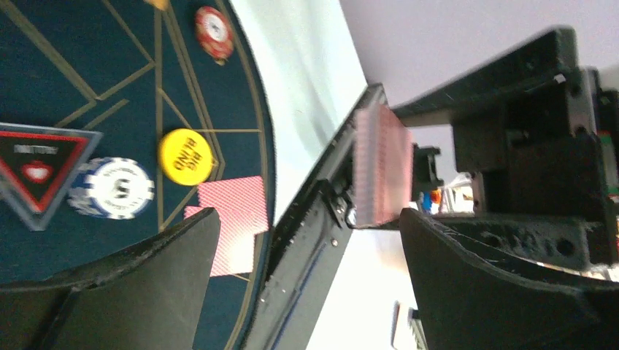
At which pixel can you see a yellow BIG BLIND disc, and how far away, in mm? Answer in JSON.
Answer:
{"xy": [185, 156], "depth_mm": 275}

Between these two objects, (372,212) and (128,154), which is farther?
(128,154)

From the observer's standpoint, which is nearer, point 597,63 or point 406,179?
point 406,179

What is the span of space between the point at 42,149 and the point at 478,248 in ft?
0.77

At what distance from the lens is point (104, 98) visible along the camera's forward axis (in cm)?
22.7

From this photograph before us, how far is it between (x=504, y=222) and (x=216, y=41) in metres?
0.29

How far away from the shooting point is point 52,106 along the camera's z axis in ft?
0.66

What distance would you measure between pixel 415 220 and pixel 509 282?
61 mm

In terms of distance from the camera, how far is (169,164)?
0.26m

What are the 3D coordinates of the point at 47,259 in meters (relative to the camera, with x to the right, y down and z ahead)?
(-0.163, 0.051, 0.191)

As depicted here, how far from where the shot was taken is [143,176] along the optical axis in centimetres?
21.4

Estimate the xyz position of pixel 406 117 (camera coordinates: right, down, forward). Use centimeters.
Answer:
(5.9, -3.7, 19.7)

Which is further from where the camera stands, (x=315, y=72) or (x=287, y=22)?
(x=315, y=72)

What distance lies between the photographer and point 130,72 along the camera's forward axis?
0.806 ft

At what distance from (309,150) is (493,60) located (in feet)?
1.04

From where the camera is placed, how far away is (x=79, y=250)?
0.675 feet

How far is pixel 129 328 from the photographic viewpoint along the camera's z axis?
7.7 cm

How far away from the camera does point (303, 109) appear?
462mm
